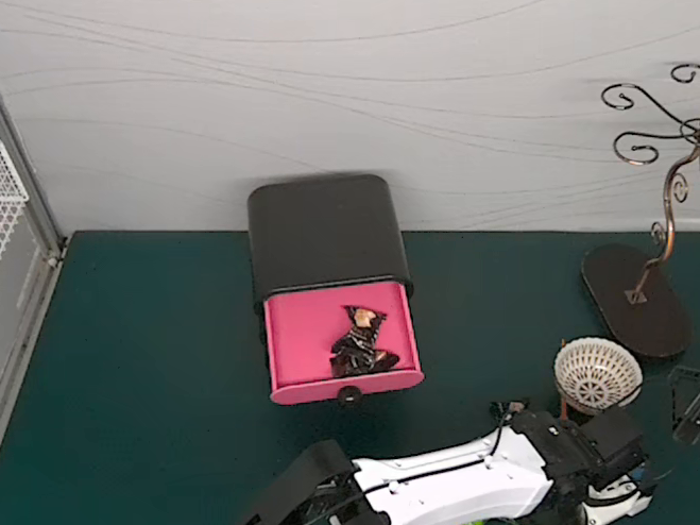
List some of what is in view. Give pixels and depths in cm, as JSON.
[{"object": "black metal jewelry stand", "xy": [651, 324], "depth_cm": 111.0}]
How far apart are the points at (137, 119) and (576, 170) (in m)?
0.650
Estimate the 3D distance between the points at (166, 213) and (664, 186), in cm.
74.8
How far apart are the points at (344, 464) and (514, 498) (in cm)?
16.4
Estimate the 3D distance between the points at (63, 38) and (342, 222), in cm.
42.9
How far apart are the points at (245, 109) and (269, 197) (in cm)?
13.7
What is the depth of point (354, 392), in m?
0.900
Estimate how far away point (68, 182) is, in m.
1.188
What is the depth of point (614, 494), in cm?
78.7
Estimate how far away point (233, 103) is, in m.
1.091
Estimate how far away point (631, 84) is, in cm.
95.5
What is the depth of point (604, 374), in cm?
105.3
